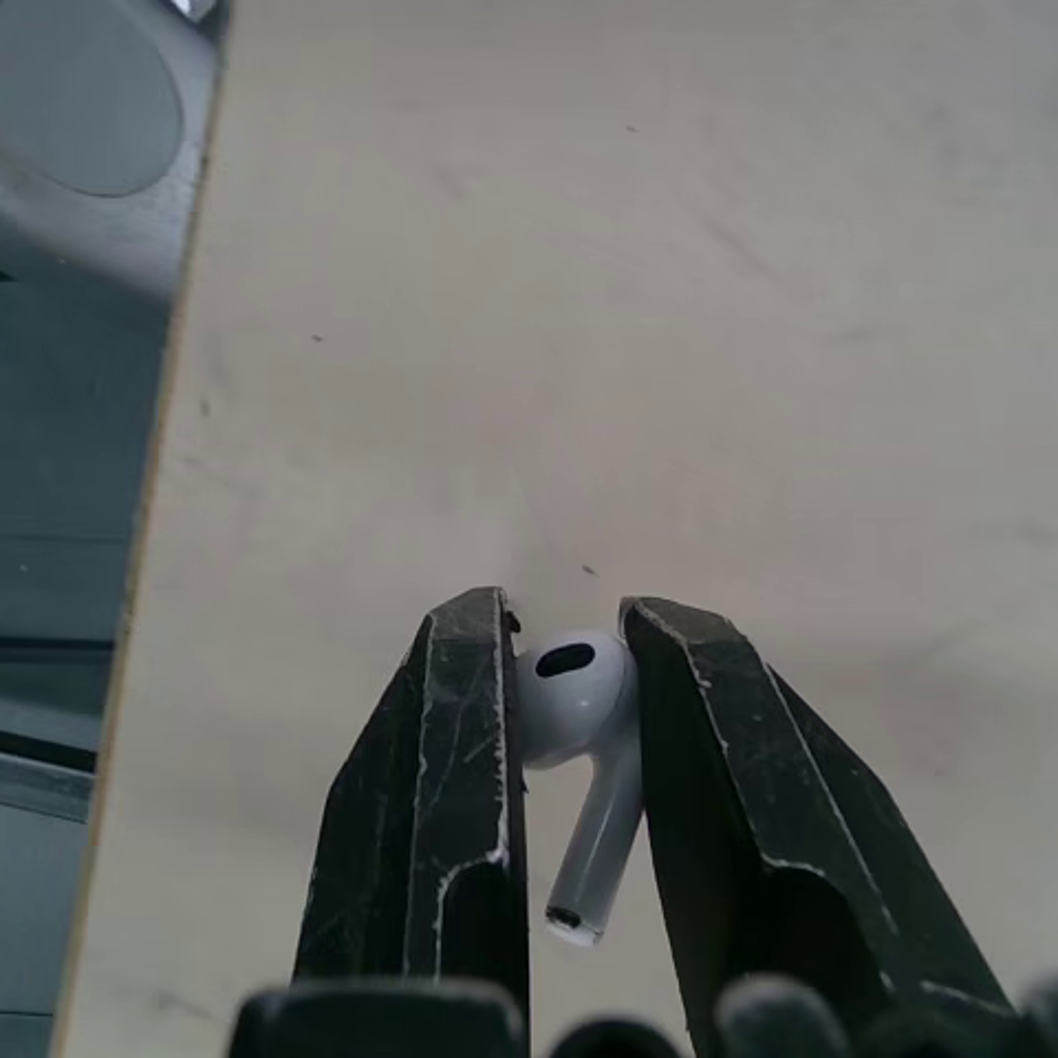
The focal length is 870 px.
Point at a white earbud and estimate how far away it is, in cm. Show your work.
Location: (578, 684)
Edges: (575, 636), (591, 944)
Apparent size = √((591 − 575)² + (944 − 636)²) = 308 px
True size ≈ 3.3 cm
Depth = focal length × true size / apparent size = 870 × 3.3 / 308 = 9.3 cm
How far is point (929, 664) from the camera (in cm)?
10.8
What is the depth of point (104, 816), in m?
0.107
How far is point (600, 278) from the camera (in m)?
0.110
